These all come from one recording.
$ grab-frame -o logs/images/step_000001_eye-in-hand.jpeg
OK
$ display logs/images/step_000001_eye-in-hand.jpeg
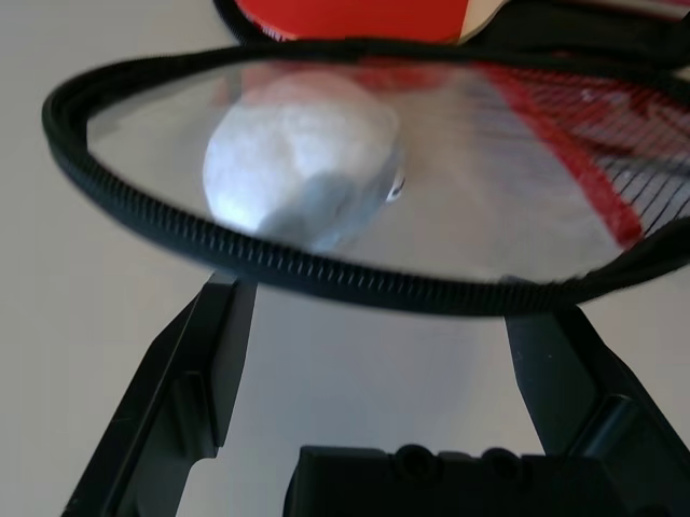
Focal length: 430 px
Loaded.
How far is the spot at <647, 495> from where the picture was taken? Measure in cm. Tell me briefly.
About 7.2 cm from the camera.
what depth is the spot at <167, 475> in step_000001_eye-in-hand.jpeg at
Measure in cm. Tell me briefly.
7.4 cm.
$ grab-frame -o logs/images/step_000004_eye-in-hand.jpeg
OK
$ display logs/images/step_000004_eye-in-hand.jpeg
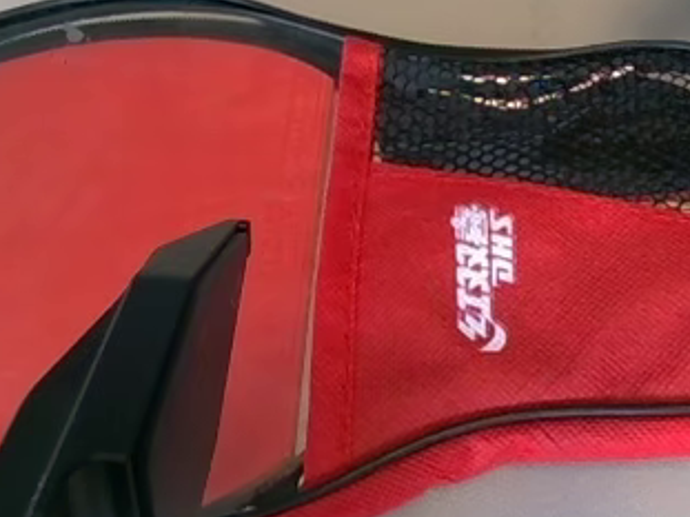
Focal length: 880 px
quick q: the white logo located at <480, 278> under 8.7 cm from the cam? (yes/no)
no
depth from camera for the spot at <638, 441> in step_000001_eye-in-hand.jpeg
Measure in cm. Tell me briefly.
Estimated at 7.5 cm.
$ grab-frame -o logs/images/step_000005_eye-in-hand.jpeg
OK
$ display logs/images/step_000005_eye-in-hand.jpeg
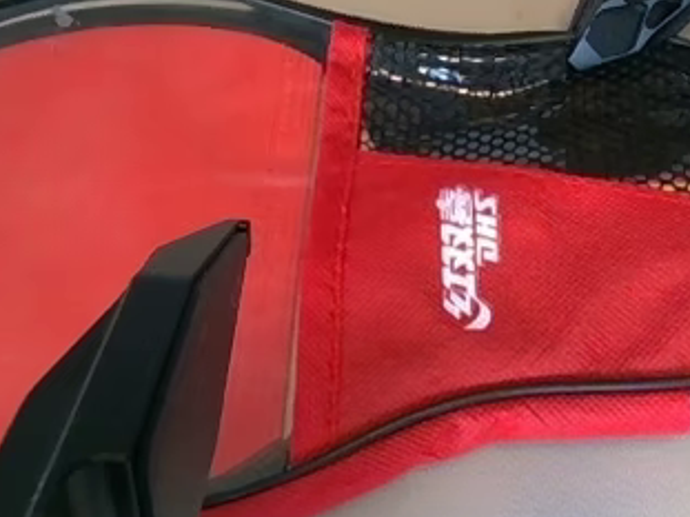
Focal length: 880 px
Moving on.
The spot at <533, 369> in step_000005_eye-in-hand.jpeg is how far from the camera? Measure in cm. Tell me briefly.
Looks like 20.1 cm.
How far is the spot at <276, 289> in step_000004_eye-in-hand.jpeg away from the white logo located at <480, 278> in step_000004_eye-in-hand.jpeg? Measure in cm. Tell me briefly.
Around 5.1 cm, point to point.
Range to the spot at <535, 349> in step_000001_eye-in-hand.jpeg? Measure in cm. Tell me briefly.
The spot at <535, 349> in step_000001_eye-in-hand.jpeg sits about 10.2 cm away.
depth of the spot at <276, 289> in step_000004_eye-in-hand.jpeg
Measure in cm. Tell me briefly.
22.3 cm.
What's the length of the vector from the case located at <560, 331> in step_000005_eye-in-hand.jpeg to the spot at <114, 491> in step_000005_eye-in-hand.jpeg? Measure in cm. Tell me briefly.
Roughly 14.1 cm.
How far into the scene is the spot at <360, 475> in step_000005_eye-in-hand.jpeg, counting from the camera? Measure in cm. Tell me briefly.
That's 20.3 cm.
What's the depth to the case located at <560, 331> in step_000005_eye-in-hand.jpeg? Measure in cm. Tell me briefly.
Around 20.3 cm.
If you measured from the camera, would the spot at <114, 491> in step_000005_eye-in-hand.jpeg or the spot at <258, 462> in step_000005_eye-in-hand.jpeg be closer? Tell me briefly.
I'd say the spot at <114, 491> in step_000005_eye-in-hand.jpeg.
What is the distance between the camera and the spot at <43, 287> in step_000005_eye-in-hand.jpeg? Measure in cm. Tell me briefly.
That's 23.1 cm.
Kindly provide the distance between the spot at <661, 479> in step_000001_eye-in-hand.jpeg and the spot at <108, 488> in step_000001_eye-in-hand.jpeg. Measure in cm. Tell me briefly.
The distance is about 8.6 cm.
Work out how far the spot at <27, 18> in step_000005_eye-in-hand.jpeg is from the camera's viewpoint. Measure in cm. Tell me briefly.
26.4 cm, roughly.
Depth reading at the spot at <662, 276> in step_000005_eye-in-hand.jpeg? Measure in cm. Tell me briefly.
20.5 cm, roughly.
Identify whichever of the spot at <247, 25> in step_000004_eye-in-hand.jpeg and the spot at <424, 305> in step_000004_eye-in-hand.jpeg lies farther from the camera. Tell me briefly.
the spot at <247, 25> in step_000004_eye-in-hand.jpeg
